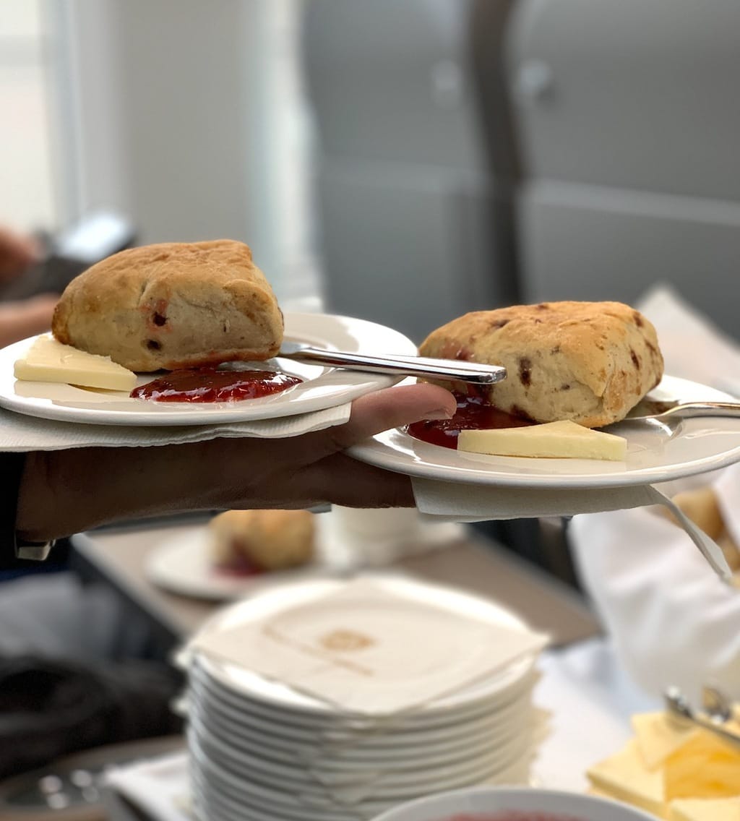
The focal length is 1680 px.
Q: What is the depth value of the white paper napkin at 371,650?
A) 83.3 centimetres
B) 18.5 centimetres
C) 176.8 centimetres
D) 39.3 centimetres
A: A
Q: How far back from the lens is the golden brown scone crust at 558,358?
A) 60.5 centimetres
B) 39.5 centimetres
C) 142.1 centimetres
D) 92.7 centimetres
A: A
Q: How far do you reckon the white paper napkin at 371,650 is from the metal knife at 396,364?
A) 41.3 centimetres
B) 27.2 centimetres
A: B
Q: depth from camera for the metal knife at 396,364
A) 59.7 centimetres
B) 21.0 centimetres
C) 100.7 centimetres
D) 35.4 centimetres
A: A
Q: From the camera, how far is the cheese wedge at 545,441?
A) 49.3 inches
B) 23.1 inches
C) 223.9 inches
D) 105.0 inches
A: B
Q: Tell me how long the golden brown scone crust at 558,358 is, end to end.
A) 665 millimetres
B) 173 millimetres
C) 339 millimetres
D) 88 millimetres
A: D
